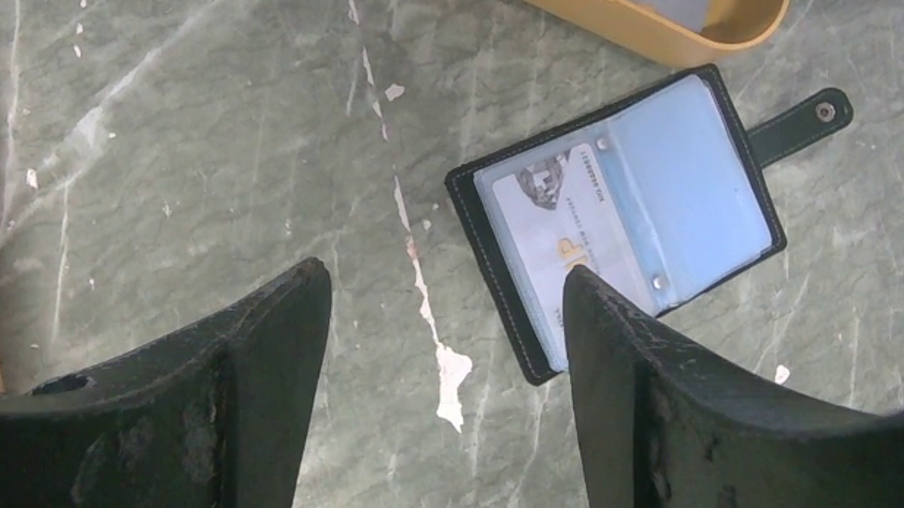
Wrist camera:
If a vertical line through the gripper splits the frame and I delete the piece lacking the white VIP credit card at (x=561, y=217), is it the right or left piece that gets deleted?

Left

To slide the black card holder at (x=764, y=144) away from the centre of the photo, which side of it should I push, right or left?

Left

